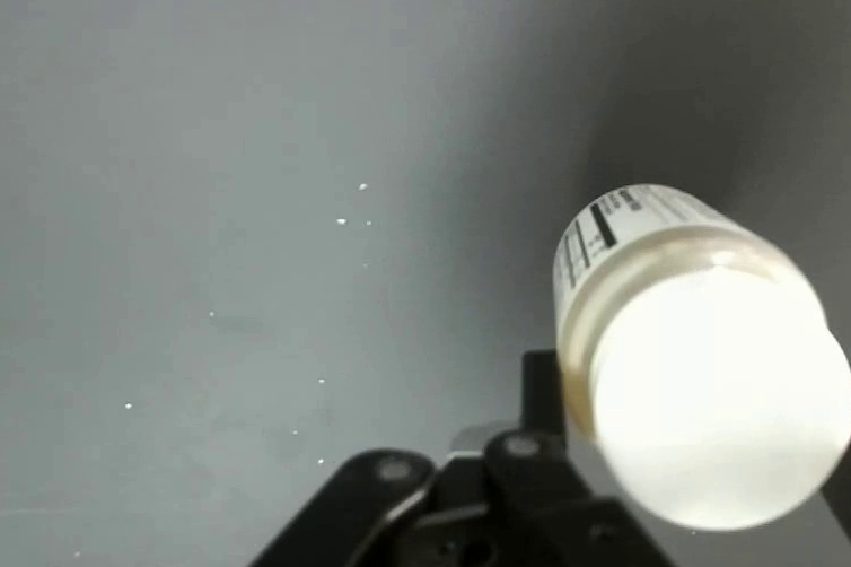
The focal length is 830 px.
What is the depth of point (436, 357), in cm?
27.9
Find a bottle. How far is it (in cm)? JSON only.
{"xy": [701, 356], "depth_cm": 13.4}
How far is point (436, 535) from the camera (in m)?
0.113
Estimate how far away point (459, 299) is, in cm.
27.3
